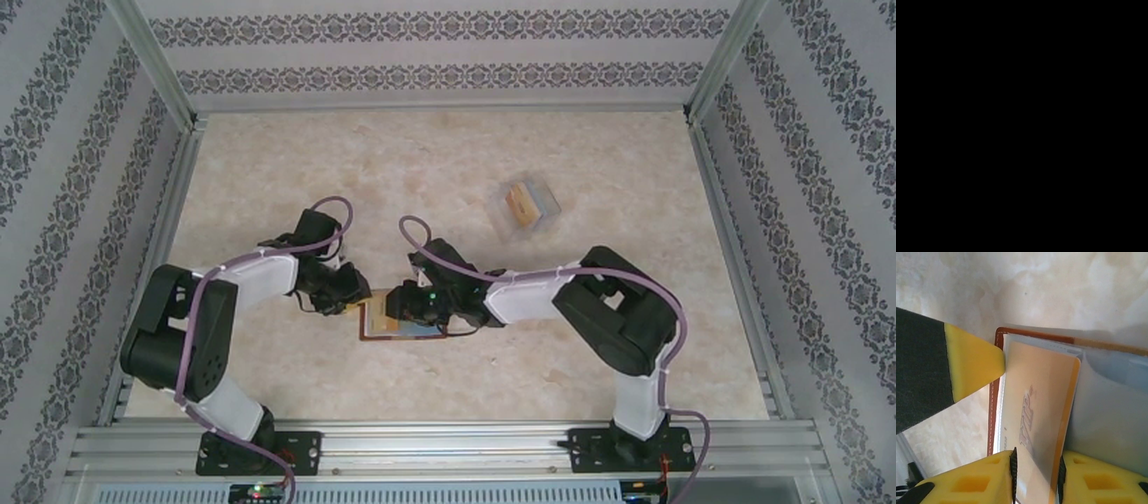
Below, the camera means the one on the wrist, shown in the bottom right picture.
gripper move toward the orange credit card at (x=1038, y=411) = Right 0.0 inches / up 0.7 inches / forward 0.6 inches.
